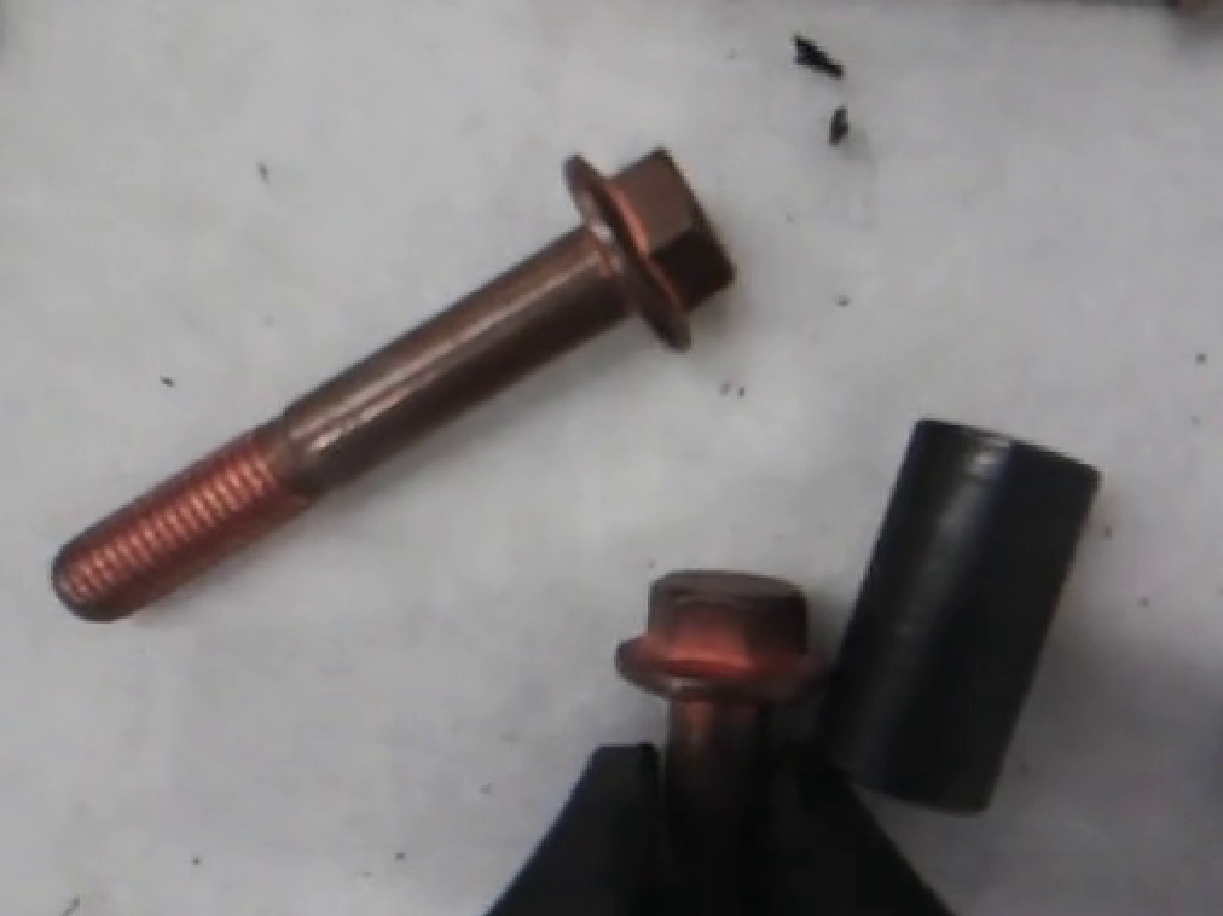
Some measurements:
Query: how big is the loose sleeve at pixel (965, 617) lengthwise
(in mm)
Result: roughly 33mm
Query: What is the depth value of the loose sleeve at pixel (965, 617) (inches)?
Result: roughly 4.0in
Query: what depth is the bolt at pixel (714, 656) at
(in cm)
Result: roughly 10.2cm
